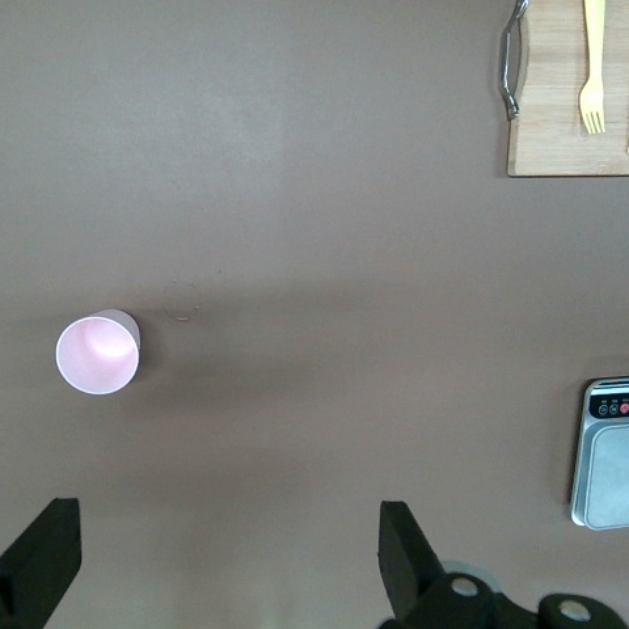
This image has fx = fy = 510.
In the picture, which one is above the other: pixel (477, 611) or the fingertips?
The fingertips.
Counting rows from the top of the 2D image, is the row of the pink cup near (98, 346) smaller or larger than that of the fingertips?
Smaller.
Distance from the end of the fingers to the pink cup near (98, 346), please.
Approximately 0.422 m.
